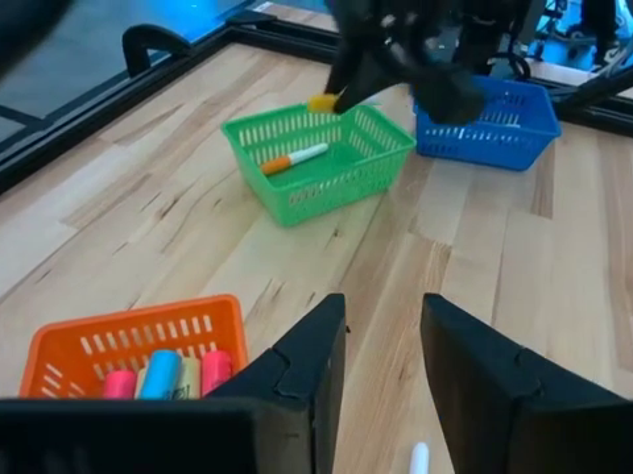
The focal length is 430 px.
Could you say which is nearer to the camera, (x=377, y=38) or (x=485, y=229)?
(x=377, y=38)

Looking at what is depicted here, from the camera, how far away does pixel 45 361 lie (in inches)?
9.57

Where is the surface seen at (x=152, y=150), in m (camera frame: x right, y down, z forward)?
(-0.174, -0.092, 0.468)

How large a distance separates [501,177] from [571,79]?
0.29 meters

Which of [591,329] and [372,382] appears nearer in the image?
[372,382]

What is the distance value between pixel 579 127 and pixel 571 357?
0.37m

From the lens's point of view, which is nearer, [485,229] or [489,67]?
[485,229]

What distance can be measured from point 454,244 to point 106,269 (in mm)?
296

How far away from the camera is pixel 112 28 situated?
279.7 centimetres

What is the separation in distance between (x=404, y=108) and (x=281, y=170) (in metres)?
0.21

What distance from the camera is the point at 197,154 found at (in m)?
0.47

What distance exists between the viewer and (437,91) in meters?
0.28

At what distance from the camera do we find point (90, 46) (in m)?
2.60

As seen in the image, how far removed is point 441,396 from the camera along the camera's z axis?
0.291 ft

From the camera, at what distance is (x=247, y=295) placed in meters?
0.34

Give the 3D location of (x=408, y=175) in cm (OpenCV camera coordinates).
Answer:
(9.8, -6.5, 45.0)

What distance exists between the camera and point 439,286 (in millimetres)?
348
